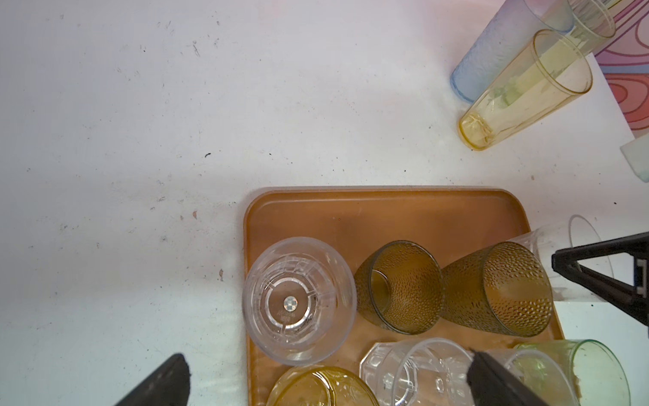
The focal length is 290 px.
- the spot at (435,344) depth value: 23.0 cm
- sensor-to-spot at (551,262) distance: 29.3 cm
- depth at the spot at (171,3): 37.4 cm
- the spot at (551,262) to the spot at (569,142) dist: 32.7 cm
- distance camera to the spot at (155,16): 36.1 cm
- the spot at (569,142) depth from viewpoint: 50.2 cm
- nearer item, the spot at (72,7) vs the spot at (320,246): The spot at (320,246)
